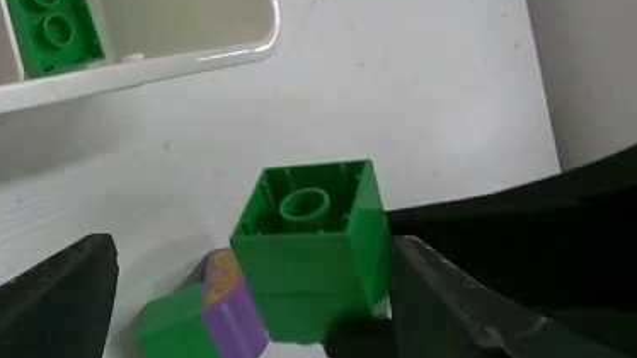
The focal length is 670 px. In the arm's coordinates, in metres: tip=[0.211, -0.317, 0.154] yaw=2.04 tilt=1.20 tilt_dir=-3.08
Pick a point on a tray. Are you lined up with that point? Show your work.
Tray: pixel (249, 33)
Spot straight below the gripper: (219, 250)
Gap right in the image ≈ 0.055 m
Gap up in the image ≈ 0.082 m
Image right, in the arm's axes = (cos(yaw), sin(yaw)) = (cos(2.04), sin(2.04)) = (-0.452, 0.892)
Image up, in the arm's axes = (-sin(yaw), cos(yaw)) = (-0.892, -0.452)
Move = gap right × image right + gap up × image up = 0.055 × (-0.452, 0.892) + 0.082 × (-0.892, -0.452) = (-0.098, 0.012) m
Goal = tip + move = (0.211, -0.317) + (-0.098, 0.012) = (0.113, -0.305) m
Distance to move = √((-0.098)² + 0.012²) = 0.099 m
Lined up (within 0.02 m)? 0.099 ≥ 0.02, so no
